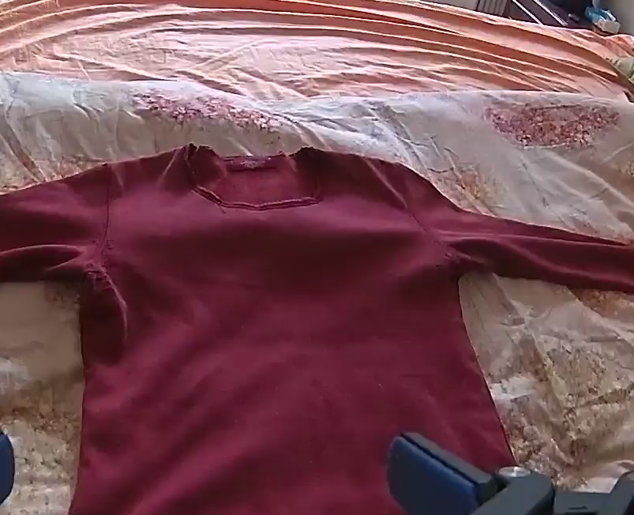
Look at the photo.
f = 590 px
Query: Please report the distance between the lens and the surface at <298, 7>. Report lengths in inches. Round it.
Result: I'd say 55 inches.
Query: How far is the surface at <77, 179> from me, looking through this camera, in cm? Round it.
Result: Somewhere near 62 centimeters.
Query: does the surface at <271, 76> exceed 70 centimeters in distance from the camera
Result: Yep.
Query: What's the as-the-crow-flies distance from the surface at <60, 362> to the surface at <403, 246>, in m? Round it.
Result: It's about 0.38 meters.
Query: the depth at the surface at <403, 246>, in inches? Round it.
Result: Close to 26 inches.
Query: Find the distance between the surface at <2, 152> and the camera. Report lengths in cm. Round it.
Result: About 61 centimeters.
